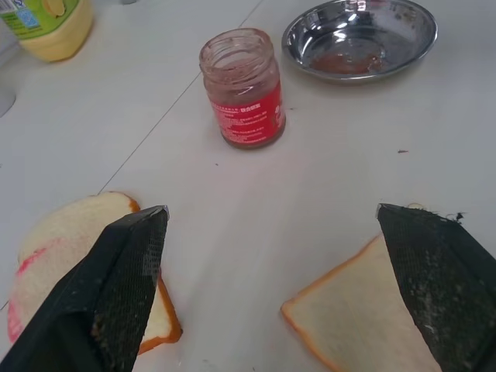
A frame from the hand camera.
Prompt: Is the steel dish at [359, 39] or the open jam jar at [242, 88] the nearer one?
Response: open jam jar

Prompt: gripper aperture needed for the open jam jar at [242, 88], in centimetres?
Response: 5.5

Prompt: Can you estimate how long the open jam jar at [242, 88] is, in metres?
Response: 0.090

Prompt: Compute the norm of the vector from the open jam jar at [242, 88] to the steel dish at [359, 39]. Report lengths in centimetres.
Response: 18.3

